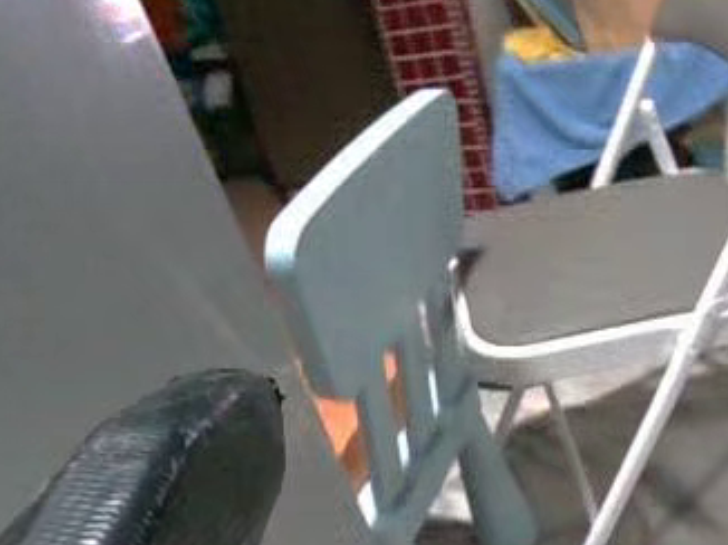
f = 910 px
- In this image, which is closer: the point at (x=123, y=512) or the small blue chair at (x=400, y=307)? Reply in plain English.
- the point at (x=123, y=512)
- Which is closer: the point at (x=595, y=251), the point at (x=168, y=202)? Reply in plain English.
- The point at (x=168, y=202) is closer.
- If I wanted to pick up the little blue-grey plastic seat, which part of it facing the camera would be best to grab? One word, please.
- Backrest
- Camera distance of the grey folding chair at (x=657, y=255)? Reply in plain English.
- I'd say 92.9 cm.
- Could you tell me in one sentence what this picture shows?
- A small blue-grey plastic chair stands beside a grey folding chair with a white frame, with a blue cloth and a red grid-patterned surface behind them and a dark gripper finger in the foreground.
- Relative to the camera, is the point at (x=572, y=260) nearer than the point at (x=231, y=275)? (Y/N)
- N.
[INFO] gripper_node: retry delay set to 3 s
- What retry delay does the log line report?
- 3 seconds
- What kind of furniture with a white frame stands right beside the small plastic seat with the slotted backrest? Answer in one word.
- Chair
